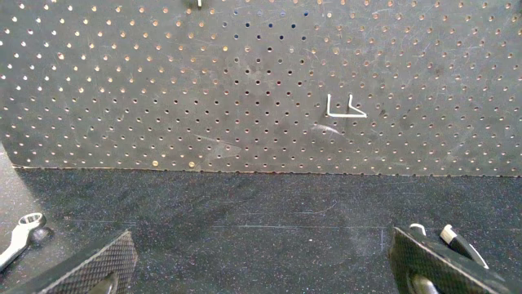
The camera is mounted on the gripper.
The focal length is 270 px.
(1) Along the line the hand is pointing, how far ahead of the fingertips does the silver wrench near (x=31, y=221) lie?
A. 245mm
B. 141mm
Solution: B.
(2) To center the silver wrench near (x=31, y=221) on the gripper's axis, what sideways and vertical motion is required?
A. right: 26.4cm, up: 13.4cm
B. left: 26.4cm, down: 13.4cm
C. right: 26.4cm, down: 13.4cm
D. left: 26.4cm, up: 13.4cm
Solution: B.
